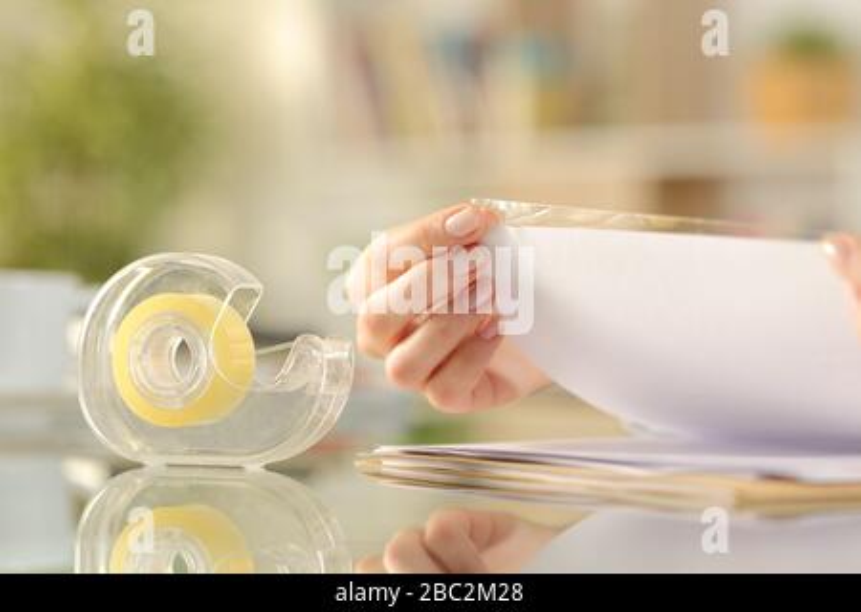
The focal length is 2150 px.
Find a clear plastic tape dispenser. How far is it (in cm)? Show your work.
Location: (201, 370)
Endpoints: (83, 329), (339, 414)
Size in pixels = √((339 - 83)² + (414 - 329)²) = 270 px
Real size ≈ 9.8 cm
Depth = focal length × real size / size in pixels = 2150 × 9.8 / 270 = 78.0 cm
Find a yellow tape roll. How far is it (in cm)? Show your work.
Location: (209, 360)
Endpoints: (111, 360), (253, 358)
Size in pixels = √((253 - 111)² + (360 - 358)²) = 142 px
Real size ≈ 5.1 cm
Depth = focal length × real size / size in pixels = 2150 × 5.1 / 142 = 77.2 cm
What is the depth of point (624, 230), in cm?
74.4
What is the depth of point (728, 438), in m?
0.817
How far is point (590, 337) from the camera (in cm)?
76.0
